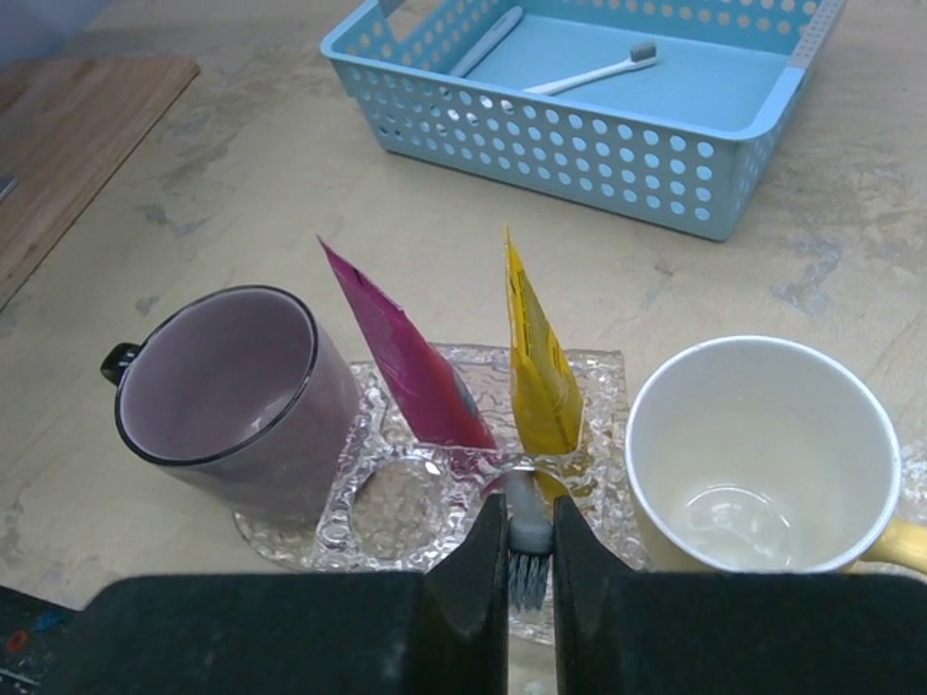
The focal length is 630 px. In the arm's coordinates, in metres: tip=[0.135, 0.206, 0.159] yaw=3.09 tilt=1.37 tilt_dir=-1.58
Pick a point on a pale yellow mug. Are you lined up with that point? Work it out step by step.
Pale yellow mug: at (761, 435)
Where the gripper would land if it went straight down: (603, 646)
Error right in the image ≈ 0.072 m
Error up in the image ≈ 0.061 m
Image right, in the arm's axes = (cos(yaw), sin(yaw)) = (cos(3.09), sin(3.09)) = (-0.999, 0.052)
Image up, in the arm's axes = (-sin(yaw), cos(yaw)) = (-0.052, -0.999)
Move = error right × image right + error up × image up = 0.072 × (-0.999, 0.052) + 0.061 × (-0.052, -0.999) = (-0.075, -0.057) m
Target = tip + move = (0.135, 0.206) + (-0.075, -0.057) = (0.060, 0.149) m
Length of the move = √((-0.075)² + (-0.057)²) = 0.094 m
Lined up (within 0.02 m)? 0.094 ≥ 0.02, so no
